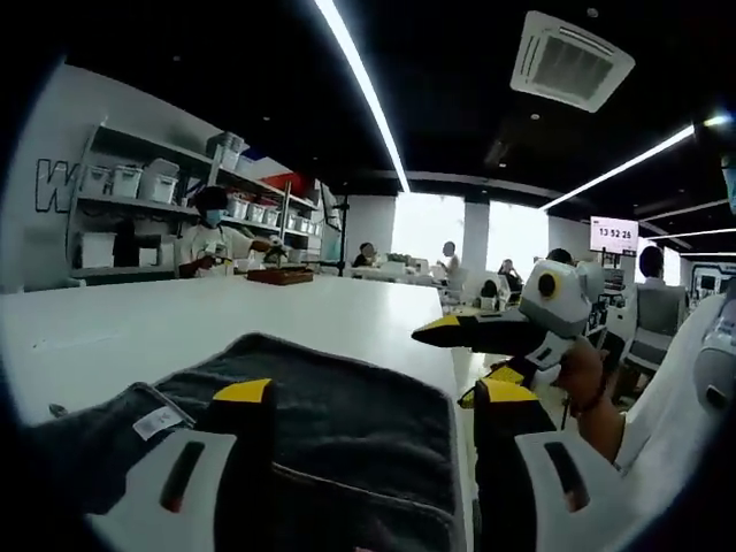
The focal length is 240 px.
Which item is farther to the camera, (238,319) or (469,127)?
(469,127)

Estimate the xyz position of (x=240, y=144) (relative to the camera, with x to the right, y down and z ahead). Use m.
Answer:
(-1.596, -1.604, 2.333)

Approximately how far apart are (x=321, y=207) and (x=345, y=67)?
328.2 centimetres

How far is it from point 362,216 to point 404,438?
598.2cm

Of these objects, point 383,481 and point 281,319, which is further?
point 281,319

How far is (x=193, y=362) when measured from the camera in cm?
26.6

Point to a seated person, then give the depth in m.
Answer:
(211, 237), 1.345 m

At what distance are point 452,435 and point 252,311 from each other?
0.575 metres

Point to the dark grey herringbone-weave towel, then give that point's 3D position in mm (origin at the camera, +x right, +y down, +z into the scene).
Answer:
(345, 420), at (-28, 150, 220)

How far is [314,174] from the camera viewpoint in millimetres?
4976

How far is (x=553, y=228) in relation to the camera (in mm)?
5367

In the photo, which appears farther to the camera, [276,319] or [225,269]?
[225,269]

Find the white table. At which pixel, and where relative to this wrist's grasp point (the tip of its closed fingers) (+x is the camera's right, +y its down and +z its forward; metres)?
[171,315], offset (-0.474, 0.044, 0.305)

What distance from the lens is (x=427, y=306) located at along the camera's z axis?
961mm

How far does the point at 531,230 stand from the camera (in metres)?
5.480

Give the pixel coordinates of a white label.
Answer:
[159,423]

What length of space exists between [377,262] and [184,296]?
3142mm

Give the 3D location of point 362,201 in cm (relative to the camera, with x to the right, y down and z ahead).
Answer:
(-23.3, -187.4, 595.1)

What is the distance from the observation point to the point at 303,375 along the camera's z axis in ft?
1.010

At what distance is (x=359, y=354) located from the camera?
1.353 ft

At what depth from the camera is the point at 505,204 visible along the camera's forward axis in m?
5.587
